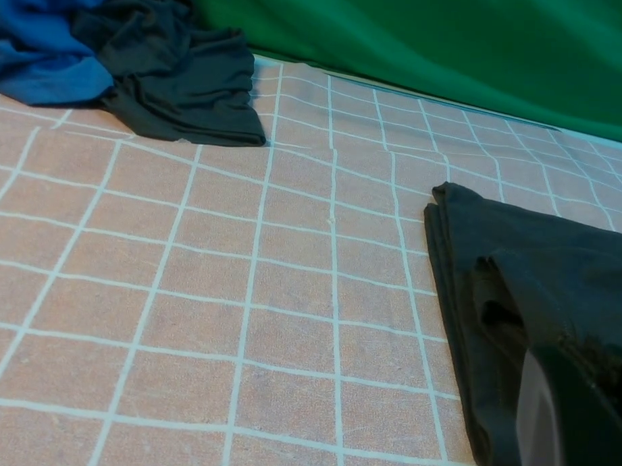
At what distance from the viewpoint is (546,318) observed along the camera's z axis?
0.996 feet

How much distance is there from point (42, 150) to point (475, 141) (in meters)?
0.369

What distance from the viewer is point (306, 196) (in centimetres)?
41.7

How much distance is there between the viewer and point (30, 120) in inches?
16.37

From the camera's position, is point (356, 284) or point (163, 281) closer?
point (163, 281)

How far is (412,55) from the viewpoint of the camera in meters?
0.632

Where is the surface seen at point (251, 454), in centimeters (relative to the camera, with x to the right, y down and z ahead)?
(-2.4, 8.9, 24.7)

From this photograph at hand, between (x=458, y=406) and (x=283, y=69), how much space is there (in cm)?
40.4

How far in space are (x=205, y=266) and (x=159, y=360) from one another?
0.235ft

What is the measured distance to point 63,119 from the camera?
0.427 metres

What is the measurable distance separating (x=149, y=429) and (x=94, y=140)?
0.750 feet

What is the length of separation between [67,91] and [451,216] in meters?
0.284

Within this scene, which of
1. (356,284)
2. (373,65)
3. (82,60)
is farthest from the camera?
(373,65)

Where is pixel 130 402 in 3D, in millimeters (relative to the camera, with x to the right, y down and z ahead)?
(-74, 70, 255)

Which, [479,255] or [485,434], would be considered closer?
[485,434]

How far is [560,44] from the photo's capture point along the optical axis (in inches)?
24.58

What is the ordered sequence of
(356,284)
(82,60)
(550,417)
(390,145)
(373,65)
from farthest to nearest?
(373,65)
(390,145)
(82,60)
(356,284)
(550,417)

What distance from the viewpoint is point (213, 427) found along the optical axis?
25.3 cm

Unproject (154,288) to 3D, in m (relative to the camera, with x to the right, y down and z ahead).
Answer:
(-0.079, 0.028, 0.313)

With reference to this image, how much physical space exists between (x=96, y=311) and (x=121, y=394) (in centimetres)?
5.1

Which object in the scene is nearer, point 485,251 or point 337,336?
point 337,336

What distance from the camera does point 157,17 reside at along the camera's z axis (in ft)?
1.663

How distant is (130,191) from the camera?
1.233 feet
